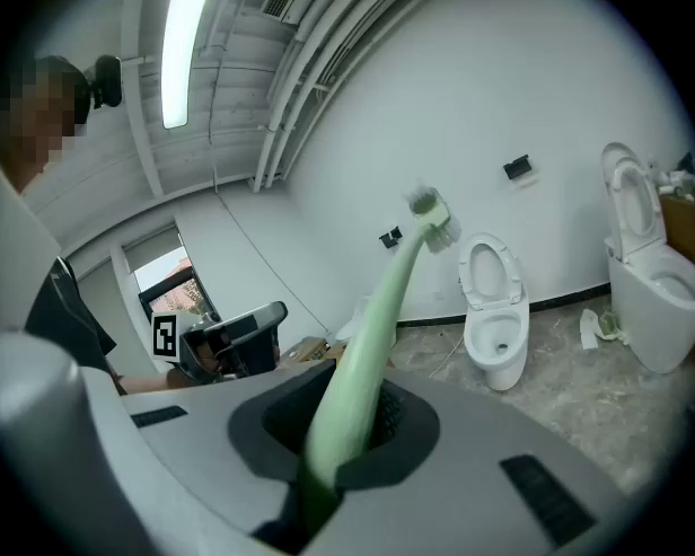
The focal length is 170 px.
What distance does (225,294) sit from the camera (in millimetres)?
1591

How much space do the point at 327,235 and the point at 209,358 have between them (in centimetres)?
214.4

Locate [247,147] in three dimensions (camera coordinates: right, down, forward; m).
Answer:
(-1.247, -1.653, 1.629)

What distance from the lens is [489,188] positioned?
0.912 meters

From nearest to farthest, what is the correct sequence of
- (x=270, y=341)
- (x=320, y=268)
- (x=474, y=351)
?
(x=270, y=341) < (x=474, y=351) < (x=320, y=268)

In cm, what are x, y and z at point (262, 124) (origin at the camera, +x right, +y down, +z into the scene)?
(-82.0, -150.0, 120.6)

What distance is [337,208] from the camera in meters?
1.887

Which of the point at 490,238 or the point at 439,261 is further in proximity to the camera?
the point at 439,261

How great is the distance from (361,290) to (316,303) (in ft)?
2.042

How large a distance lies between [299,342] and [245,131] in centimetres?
249.6

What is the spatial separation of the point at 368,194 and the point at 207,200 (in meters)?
1.982

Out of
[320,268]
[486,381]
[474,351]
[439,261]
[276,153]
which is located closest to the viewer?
[474,351]

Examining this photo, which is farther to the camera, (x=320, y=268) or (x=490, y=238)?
(x=320, y=268)

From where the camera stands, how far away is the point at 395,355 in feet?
5.420

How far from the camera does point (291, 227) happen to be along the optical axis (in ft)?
7.373

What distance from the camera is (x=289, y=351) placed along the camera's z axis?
170.5 cm

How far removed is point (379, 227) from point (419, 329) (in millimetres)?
1224

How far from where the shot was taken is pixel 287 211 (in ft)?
7.431

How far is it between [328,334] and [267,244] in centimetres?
141.0

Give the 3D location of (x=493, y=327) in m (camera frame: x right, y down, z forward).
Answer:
(0.944, 0.321, 0.890)

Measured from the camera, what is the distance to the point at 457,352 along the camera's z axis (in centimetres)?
121.7

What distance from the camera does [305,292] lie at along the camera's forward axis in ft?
7.007

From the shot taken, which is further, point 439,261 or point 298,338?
point 298,338
